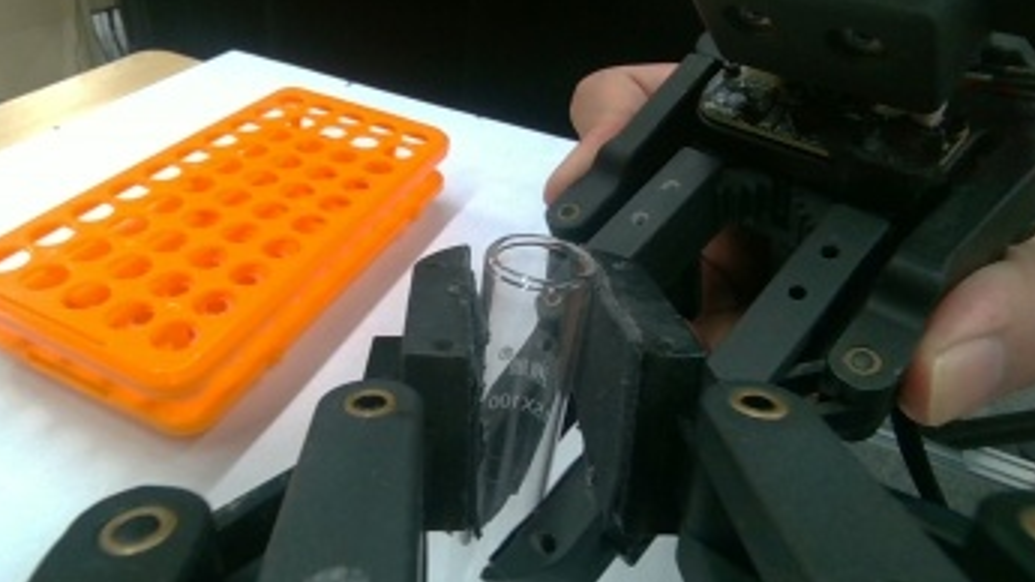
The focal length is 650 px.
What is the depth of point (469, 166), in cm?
46.8
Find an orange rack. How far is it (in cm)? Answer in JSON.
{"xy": [154, 289], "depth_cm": 26.8}
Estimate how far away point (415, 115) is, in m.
0.522
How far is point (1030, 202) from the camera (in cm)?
11.0
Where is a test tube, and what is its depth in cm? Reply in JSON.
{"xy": [547, 316], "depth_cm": 8.8}
